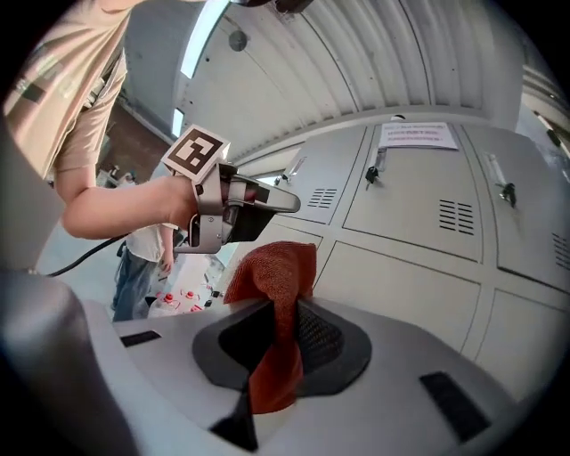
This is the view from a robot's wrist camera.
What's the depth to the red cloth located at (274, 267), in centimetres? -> roughly 10.1 centimetres
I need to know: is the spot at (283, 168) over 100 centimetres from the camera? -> yes
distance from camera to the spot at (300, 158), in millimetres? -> roughly 514 millimetres
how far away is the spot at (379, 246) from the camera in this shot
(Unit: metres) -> roughly 0.203 metres
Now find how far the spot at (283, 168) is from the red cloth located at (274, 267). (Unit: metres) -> roughly 2.320 metres
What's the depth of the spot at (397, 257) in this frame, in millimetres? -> roughly 176 millimetres
